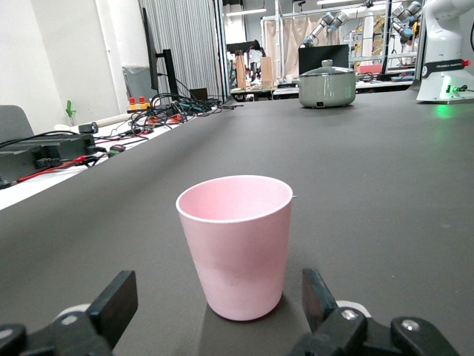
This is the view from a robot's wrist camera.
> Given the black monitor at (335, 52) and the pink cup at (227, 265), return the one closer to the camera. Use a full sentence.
Between the black monitor at (335, 52) and the pink cup at (227, 265), the lens is nearest to the pink cup.
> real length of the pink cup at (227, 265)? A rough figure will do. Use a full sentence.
The object referred to as the pink cup at (227, 265) is roughly 10 centimeters long.
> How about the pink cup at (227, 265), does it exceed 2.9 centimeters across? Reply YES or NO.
YES
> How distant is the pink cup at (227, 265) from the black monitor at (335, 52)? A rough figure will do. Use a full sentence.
As the crow flies, the black monitor at (335, 52) to the pink cup at (227, 265) is 349 centimeters.
